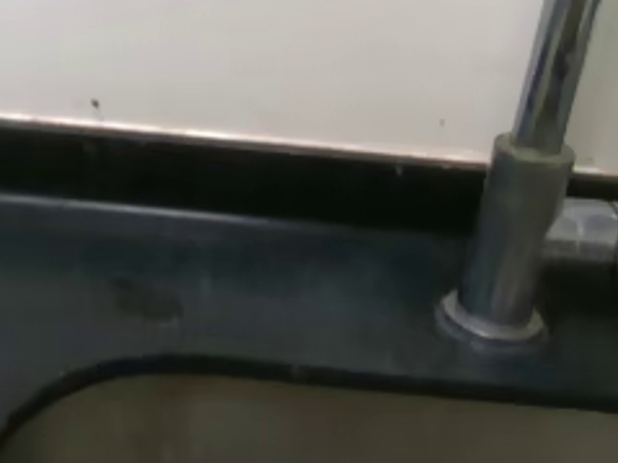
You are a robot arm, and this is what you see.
What depth does the camera see the point at (246, 309) at?
=> Around 417 mm.
How far do you reckon the point at (252, 161) is from the point at (246, 309)?
=> Around 104 mm.
What's the as-the-crow-flies distance from the point at (518, 353) to the point at (451, 9)?
=> Around 188 mm.
What's the depth to the point at (327, 353)?
=> Around 394 mm.
What's the range from the camera to the point at (518, 353)?
=> Around 415 mm.
